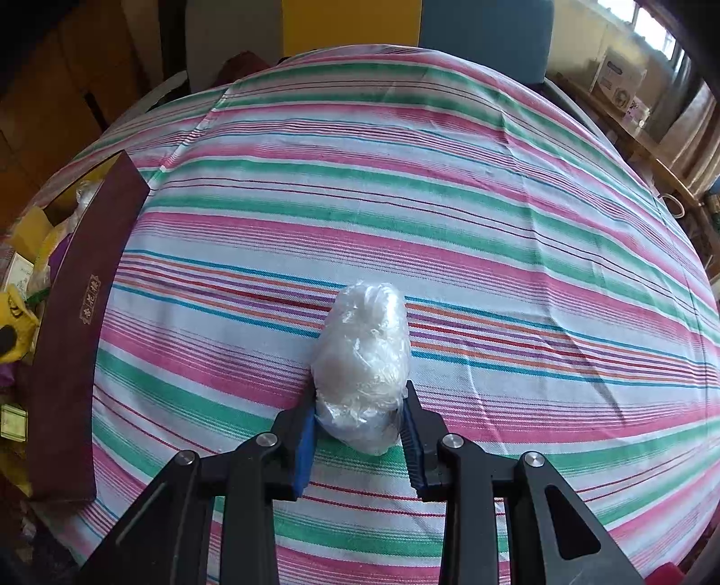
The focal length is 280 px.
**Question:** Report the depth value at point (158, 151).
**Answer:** Estimated at 22.3cm.

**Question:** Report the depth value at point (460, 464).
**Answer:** Estimated at 6.8cm.

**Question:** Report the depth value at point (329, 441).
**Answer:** Estimated at 11.8cm.

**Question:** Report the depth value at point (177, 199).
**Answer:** Estimated at 18.0cm.

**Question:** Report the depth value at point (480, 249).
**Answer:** Estimated at 16.5cm.

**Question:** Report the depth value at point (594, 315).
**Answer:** Estimated at 14.7cm.

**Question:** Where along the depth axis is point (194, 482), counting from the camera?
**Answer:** It's about 5.6cm away.

